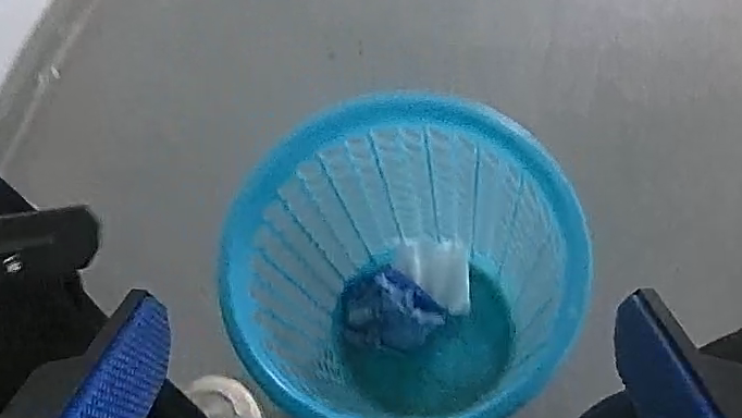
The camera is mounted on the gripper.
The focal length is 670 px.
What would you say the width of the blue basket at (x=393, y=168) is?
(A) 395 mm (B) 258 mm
B

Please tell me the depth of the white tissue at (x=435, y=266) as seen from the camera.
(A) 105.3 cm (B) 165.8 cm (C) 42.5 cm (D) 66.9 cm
D

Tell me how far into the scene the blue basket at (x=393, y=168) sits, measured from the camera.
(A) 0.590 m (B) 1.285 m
A

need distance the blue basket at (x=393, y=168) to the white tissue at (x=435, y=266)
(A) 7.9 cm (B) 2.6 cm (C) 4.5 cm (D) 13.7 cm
D

